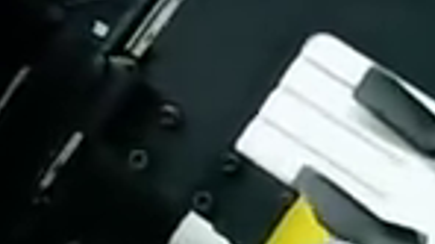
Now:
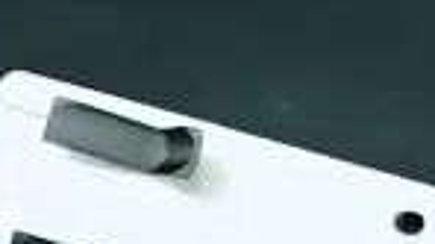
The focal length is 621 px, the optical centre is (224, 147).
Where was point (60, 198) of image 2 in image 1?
[342, 152]
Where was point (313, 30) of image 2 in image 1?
out of view
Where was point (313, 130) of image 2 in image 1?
out of view
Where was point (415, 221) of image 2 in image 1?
out of view
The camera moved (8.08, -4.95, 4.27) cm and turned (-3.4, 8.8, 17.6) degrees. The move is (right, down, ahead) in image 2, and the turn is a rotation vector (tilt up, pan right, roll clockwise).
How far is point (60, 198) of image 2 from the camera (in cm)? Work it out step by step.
Same point in image 1: (342, 152)
Lens distortion: too large to triangulate
Estimated depth ≈ 27.5 cm
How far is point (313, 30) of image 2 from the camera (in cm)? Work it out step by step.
Same point in image 1: out of view, so can't triangulate
Estimated depth ≈ 29.5 cm
